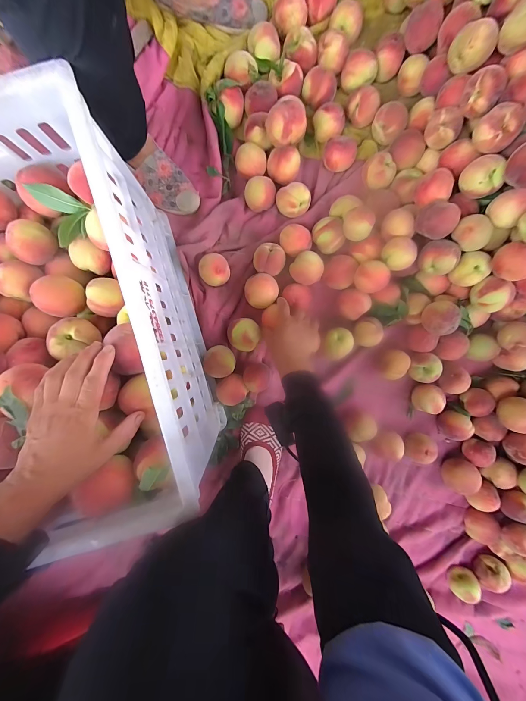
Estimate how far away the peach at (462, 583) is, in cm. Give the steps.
Edge pixels: (451, 567), (477, 604)
Actual span ≈ 10.1 cm
Apparent span = √((477 - 451)² + (604 - 567)²) = 45 px
Focal length ≈ 270 px
Depth = focal length × actual span / apparent span = 270 × 10.1 / 45 = 60.6 cm
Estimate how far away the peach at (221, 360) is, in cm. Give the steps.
Edge pixels: (219, 345), (219, 379)
Actual span ≈ 7.0 cm
Apparent span = 379 - 345 = 34 px
Depth = focal length × actual span / apparent span = 270 × 7.0 / 34 = 55.6 cm
